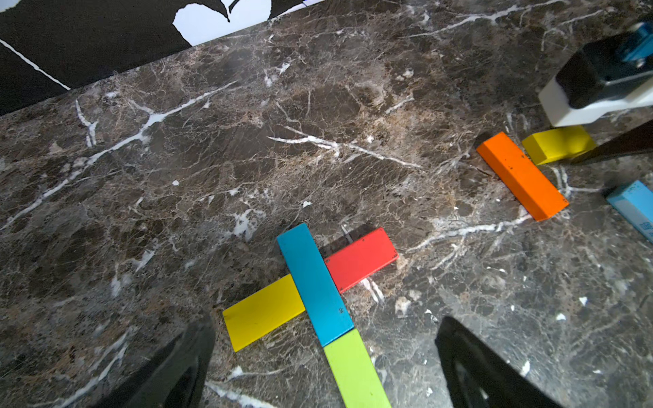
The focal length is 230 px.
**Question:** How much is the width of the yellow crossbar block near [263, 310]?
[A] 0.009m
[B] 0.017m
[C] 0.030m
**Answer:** [C]

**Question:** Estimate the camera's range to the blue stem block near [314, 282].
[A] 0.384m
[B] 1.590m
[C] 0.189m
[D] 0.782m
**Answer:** [C]

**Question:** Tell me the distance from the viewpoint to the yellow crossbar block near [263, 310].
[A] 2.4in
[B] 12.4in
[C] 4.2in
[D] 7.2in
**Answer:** [D]

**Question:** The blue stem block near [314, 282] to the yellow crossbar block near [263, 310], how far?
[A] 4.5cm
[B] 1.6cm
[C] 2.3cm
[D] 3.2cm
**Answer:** [A]

